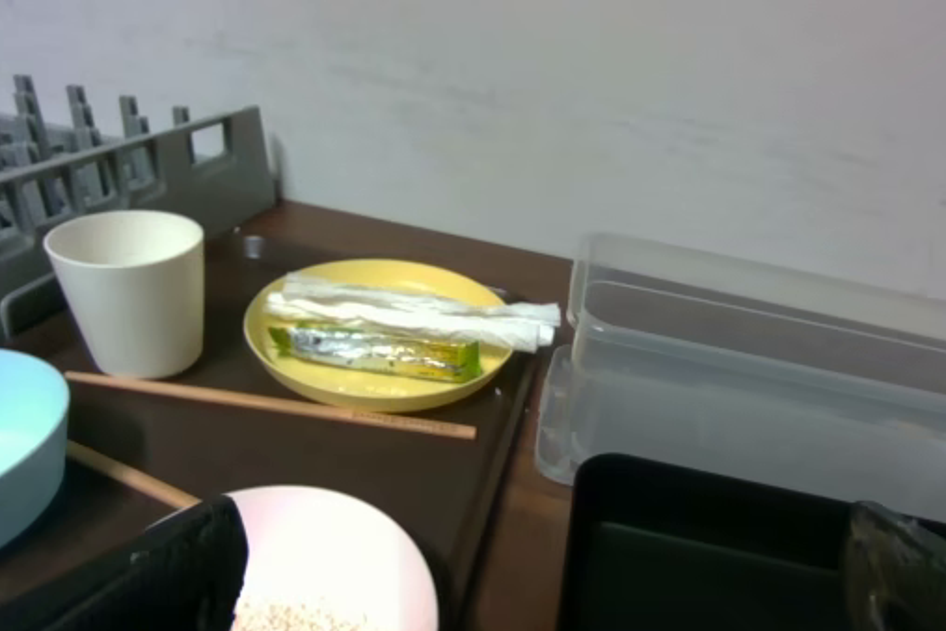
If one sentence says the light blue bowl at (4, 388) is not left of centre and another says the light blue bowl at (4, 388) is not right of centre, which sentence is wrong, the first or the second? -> The first
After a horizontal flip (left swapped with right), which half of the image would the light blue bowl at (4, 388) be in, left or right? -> Right
